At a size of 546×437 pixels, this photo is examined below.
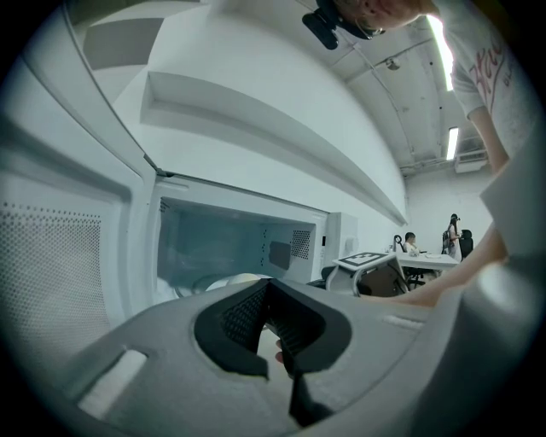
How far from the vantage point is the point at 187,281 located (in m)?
0.279

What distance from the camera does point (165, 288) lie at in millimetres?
196

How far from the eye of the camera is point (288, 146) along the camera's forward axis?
0.692m

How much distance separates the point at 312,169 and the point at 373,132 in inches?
60.91

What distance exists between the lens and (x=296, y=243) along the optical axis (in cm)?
31.7

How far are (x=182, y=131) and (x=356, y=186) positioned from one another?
1384mm

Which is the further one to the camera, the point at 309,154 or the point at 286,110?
the point at 309,154

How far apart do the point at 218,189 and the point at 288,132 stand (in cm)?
63.2

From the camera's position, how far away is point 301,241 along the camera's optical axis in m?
0.304

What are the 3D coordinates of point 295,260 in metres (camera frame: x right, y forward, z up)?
(0.065, 0.309, -0.111)

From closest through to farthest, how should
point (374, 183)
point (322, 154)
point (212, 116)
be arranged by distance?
1. point (212, 116)
2. point (322, 154)
3. point (374, 183)

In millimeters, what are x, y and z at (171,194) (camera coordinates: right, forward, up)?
(-124, 140, 29)

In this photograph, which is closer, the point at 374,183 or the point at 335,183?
the point at 335,183

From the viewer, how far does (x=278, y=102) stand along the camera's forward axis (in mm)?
476

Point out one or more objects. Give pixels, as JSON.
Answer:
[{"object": "plate", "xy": [223, 282]}]

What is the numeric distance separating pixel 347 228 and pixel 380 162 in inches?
68.34

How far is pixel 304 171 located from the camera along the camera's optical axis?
0.738 metres

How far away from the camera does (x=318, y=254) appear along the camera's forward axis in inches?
10.67
